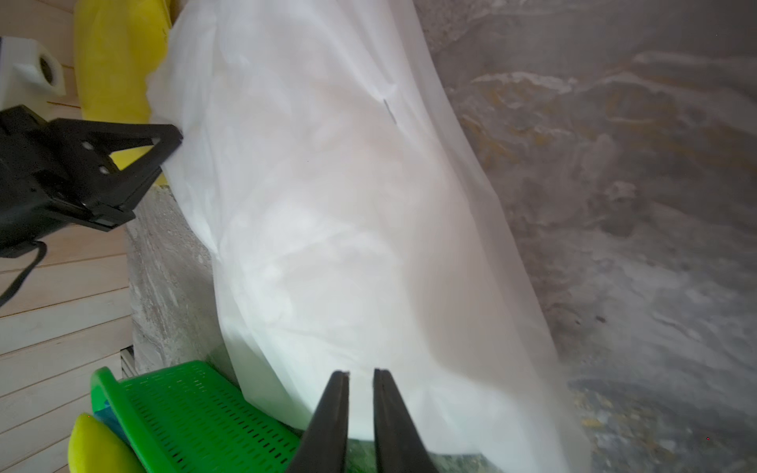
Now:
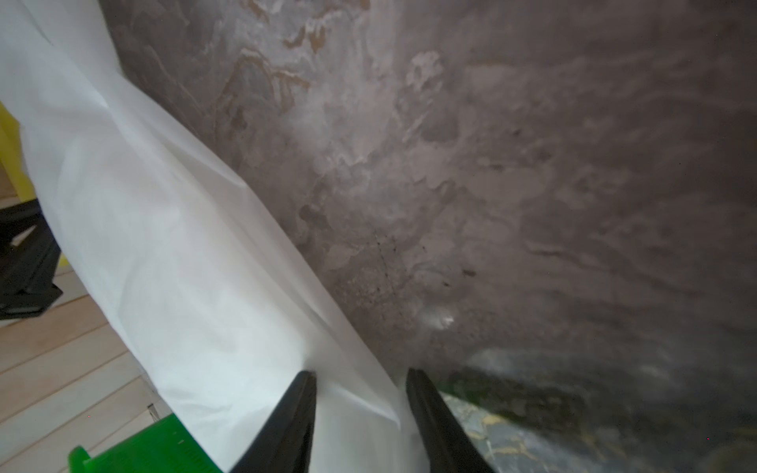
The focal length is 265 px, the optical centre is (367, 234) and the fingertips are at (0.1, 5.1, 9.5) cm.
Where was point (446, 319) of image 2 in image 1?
[567, 345]
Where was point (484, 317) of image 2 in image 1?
[600, 350]
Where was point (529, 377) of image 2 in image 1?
[620, 397]
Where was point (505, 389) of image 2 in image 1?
[596, 402]
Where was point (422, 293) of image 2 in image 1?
[553, 323]
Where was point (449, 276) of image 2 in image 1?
[582, 317]
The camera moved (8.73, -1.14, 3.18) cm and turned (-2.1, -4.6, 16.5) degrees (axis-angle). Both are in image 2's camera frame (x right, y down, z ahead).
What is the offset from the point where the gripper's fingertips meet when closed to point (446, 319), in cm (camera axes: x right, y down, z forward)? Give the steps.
Match in image 1: (567, 345)
Lens distortion: small
With the camera's turn undone = (567, 345) rotated by (2.1, 4.6, -16.5) degrees = (624, 274)
Disparity in x = 624 − 446 = 178 px
Pixels from centre = 624 − 367 = 257 px
Depth = (focal length × move right − pixels from centre × move ahead) ÷ disparity = (265 × 8.73 − 257 × 3.18) ÷ 178 = (2313.45 − 817.26) ÷ 178 = 1496.19 ÷ 178 = 8.4 cm
Right of the camera ≈ 2.5 cm
Down from the camera ≈ 2.5 cm
Offset = (right, down, depth) − fingertips = (2.5, 2.5, 8.4) − (0.1, 5.1, 9.5) = (2.4, -2.6, -1.1) cm
Is that point where the fingertips would close? no
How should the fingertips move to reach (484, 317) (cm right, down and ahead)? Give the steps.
Match in image 1: (600, 350)
Lens distortion: small
With the camera's turn undone = (600, 350) rotated by (2.1, 4.6, -16.5) degrees = (662, 269)
Disparity in x = 662 − 484 = 178 px
Pixels from centre = 662 − 367 = 295 px
Depth = (focal length × move right − pixels from centre × move ahead) ÷ disparity = (265 × 8.73 − 295 × 3.18) ÷ 178 = (2313.45 − 938.1) ÷ 178 = 1375.35 ÷ 178 = 7.7 cm
Right of the camera ≈ 3.4 cm
Down from the camera ≈ 2.2 cm
Offset = (right, down, depth) − fingertips = (3.4, 2.2, 7.7) − (0.1, 5.1, 9.5) = (3.3, -2.9, -1.8) cm
Is that point where the fingertips would close? no
